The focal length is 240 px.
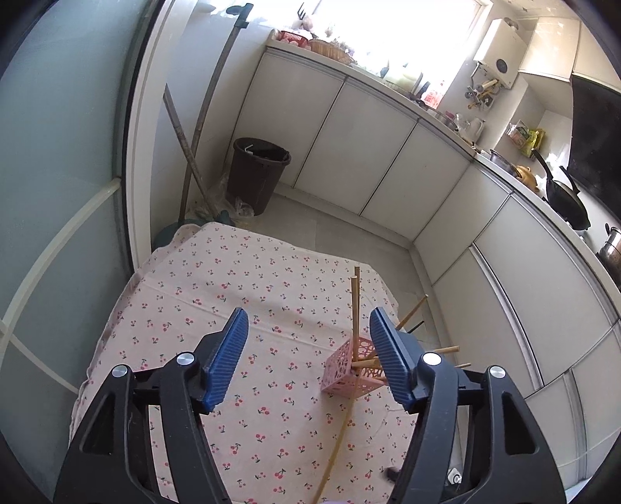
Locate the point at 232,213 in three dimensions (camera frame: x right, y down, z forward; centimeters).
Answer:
(-31.1, -15.9, 91.8)

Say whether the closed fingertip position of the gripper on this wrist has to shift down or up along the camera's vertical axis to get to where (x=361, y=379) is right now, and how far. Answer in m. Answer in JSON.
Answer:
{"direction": "down", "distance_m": 0.145}

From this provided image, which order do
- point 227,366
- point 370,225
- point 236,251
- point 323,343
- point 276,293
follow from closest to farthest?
point 227,366, point 323,343, point 276,293, point 236,251, point 370,225

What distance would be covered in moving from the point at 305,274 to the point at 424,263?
0.96 meters

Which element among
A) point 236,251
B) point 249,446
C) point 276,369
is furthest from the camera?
point 236,251

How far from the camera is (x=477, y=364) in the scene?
677 mm

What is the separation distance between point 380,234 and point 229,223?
92.0 cm

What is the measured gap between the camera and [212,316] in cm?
37.9

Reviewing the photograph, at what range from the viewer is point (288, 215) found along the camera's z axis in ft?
3.96

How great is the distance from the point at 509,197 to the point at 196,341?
1191 millimetres

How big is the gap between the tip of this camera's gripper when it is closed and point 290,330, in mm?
318

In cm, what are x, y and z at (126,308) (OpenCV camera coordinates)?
(-30.7, 9.3, 30.6)

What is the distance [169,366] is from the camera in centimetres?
6.7

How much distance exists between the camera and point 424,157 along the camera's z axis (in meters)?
1.07

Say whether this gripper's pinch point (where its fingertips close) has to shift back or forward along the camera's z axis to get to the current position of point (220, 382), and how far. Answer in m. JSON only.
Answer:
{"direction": "back", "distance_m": 0.057}

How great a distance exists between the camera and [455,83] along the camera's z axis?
3.767 feet

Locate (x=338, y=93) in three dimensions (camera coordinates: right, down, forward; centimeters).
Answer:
(13.0, -72.5, 90.8)

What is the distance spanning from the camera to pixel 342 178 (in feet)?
3.90

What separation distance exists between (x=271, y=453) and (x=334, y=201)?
1.19 metres

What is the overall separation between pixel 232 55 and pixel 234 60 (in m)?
0.05

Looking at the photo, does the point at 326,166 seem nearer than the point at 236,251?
No

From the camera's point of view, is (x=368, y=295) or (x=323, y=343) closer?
(x=323, y=343)

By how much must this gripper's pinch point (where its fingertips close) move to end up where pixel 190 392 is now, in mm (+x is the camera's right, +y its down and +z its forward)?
(-38, 10, -70)

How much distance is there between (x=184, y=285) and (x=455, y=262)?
1118 millimetres

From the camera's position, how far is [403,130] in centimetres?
99.0

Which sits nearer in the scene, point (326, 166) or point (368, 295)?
point (368, 295)

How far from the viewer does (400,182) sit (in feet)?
3.84
